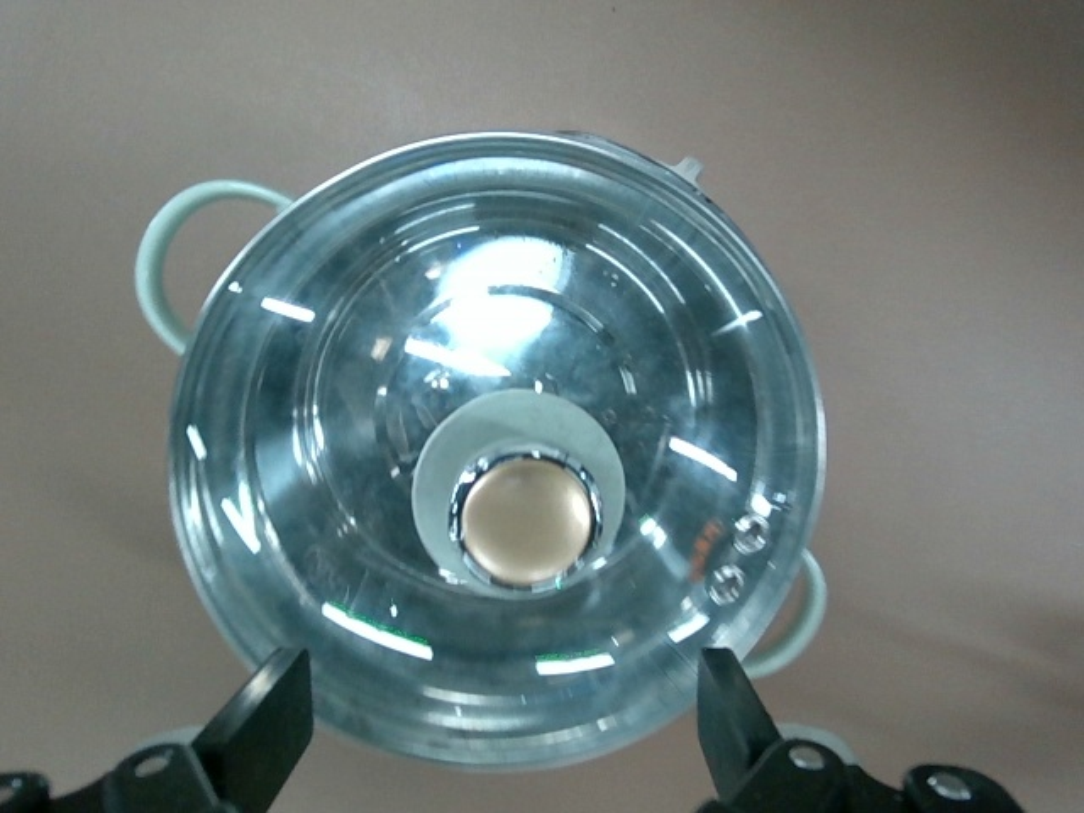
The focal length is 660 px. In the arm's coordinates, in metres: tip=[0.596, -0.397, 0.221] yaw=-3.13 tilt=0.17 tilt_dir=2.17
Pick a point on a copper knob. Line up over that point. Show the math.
Copper knob: pixel (524, 520)
Spot straight below the gripper: (502, 597)
Gap right in the image ~ 0.007 m
Gap up in the image ~ 0.024 m
Image right, in the arm's axes = (cos(yaw), sin(yaw)) = (cos(-3.13), sin(-3.13)) = (-1.000, -0.012)
Image up, in the arm's axes = (-sin(yaw), cos(yaw)) = (0.012, -1.000)
Move = gap right * image right + gap up * image up = 0.007 * (-1.000, -0.012) + 0.024 * (0.012, -1.000) = (-0.007, -0.024) m
New position = tip + move = (0.596, -0.397) + (-0.007, -0.024) = (0.589, -0.421) m
Length of the move = sqrt((-0.007)**2 + (-0.024)**2) = 0.025 m
Already lined up (within 0.02 m)? 0.025 >= 0.02, so no
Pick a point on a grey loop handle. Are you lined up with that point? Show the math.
Grey loop handle: pixel (154, 248)
Spot straight below the gripper: (502, 597)
Gap right in the image ~ -0.121 m
Gap up in the image ~ 0.105 m
Image right, in the arm's axes = (cos(yaw), sin(yaw)) = (cos(-3.13), sin(-3.13)) = (-1.000, -0.012)
Image up, in the arm's axes = (-sin(yaw), cos(yaw)) = (0.012, -1.000)
Move = gap right * image right + gap up * image up = -0.121 * (-1.000, -0.012) + 0.105 * (0.012, -1.000) = (0.122, -0.104) m
New position = tip + move = (0.596, -0.397) + (0.122, -0.104) = (0.718, -0.501) m
Length of the move = sqrt(0.122**2 + (-0.104)**2) = 0.160 m
Lined up (within 0.02 m)? 0.160 >= 0.02, so no
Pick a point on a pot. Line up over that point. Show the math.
Pot: pixel (497, 458)
Spot straight below the gripper: (502, 597)
Gap right in the image ~ 0.000 m
Gap up in the image ~ 0.042 m
Image right, in the arm's axes = (cos(yaw), sin(yaw)) = (cos(-3.13), sin(-3.13)) = (-1.000, -0.012)
Image up, in the arm's axes = (-sin(yaw), cos(yaw)) = (0.012, -1.000)
Move = gap right * image right + gap up * image up = 0.000 * (-1.000, -0.012) + 0.042 * (0.012, -1.000) = (0.001, -0.042) m
New position = tip + move = (0.596, -0.397) + (0.001, -0.042) = (0.597, -0.439) m
Length of the move = sqrt(0.001**2 + (-0.042)**2) = 0.042 m
Already lined up (within 0.02 m)? 0.042 >= 0.02, so no
